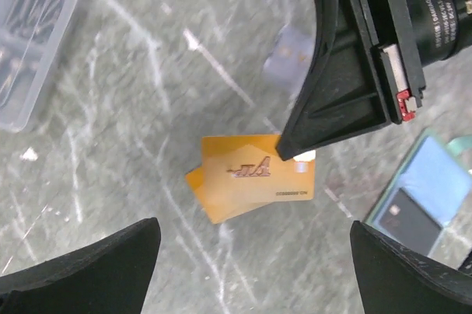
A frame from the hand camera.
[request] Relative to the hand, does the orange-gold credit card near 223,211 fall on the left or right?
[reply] To bring the tool in line with the orange-gold credit card near 223,211, nudge it left.
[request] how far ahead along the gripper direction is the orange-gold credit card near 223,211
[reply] Counting only the direction the gripper points, the orange-gold credit card near 223,211 is ahead of the jaw tips by 4.4 inches.
